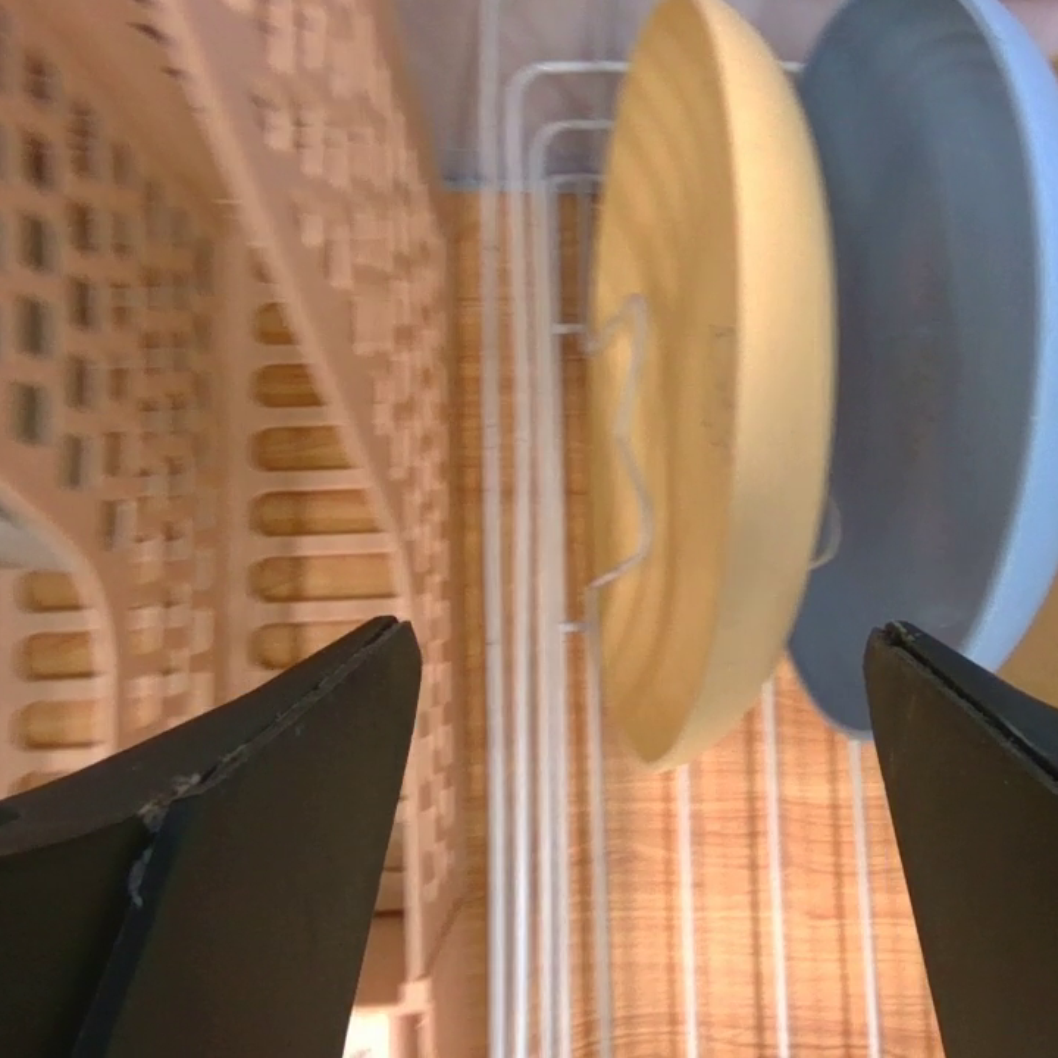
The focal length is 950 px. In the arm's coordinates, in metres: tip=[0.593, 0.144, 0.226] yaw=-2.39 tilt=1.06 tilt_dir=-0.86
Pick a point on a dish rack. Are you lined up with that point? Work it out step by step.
Dish rack: at (522, 441)
Going straight down, the gripper lands at: (604, 665)
Error right in the image ≈ -0.030 m
Error up in the image ≈ 0.082 m
Image right, in the arm's axes = (cos(yaw), sin(yaw)) = (cos(-2.39), sin(-2.39)) = (-0.731, -0.683)
Image up, in the arm's axes = (-sin(yaw), cos(yaw)) = (0.683, -0.731)
Move = error right × image right + error up × image up = -0.030 × (-0.731, -0.683) + 0.082 × (0.683, -0.731) = (0.078, -0.039) m
Target = tip + move = (0.593, 0.144) + (0.078, -0.039) = (0.671, 0.105) m
Distance to move = √(0.078² + (-0.039)²) = 0.087 m
Lined up (within 0.02 m)? 0.087 ≥ 0.02, so no
